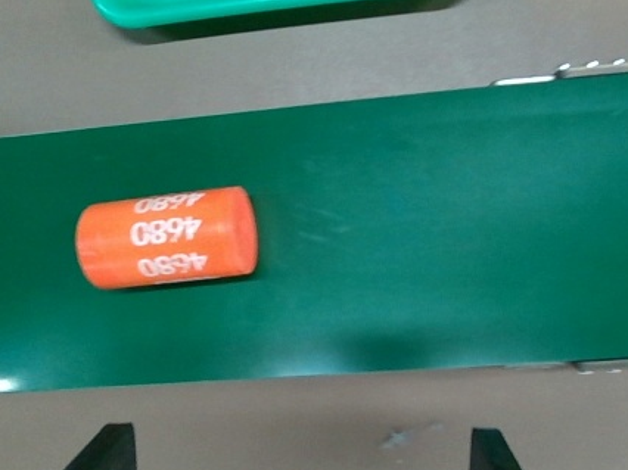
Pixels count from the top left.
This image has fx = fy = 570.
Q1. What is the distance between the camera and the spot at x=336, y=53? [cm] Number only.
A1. 37.5

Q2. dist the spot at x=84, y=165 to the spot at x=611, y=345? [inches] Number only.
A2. 12.0

